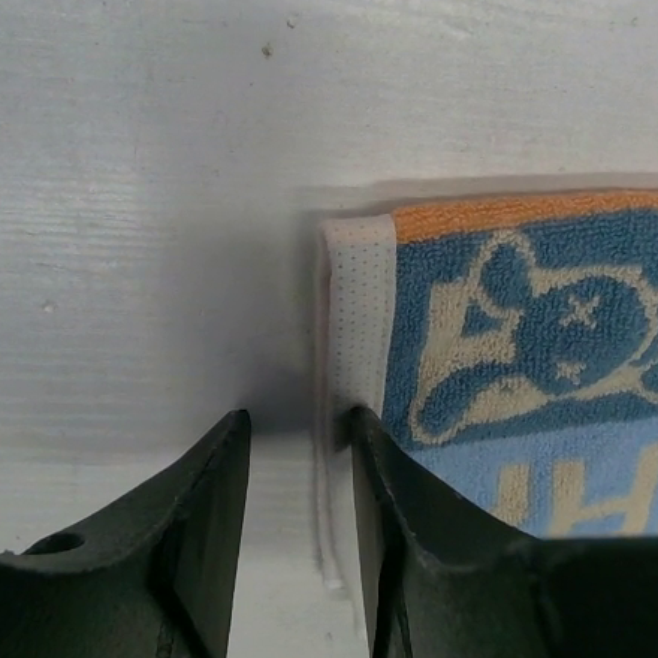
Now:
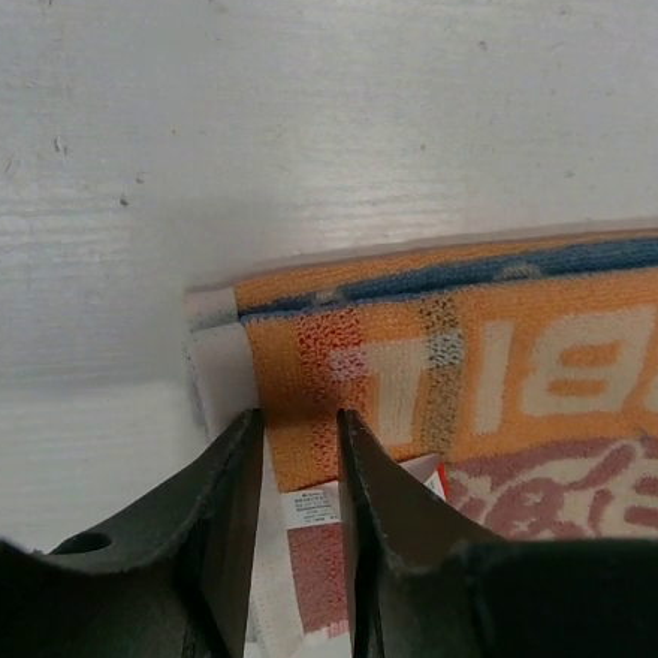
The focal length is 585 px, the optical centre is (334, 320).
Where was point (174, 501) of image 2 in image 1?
on the gripper
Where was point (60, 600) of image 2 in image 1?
on the gripper
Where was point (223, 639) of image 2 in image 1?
on the gripper
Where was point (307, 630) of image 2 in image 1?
hidden
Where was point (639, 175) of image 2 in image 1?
out of view
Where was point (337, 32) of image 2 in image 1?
out of view
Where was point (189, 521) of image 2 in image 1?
on the gripper
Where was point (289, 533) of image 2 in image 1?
hidden
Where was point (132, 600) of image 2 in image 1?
on the gripper
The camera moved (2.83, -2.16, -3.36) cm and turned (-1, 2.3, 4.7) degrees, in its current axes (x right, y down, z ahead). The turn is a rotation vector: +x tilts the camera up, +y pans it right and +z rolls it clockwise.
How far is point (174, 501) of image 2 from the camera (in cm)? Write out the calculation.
Match in image 1: it moves with the camera, so can't triangulate
Depth ≈ 8.8 cm
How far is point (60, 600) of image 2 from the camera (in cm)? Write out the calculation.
Match in image 1: it moves with the camera, so can't triangulate
Depth ≈ 4.2 cm
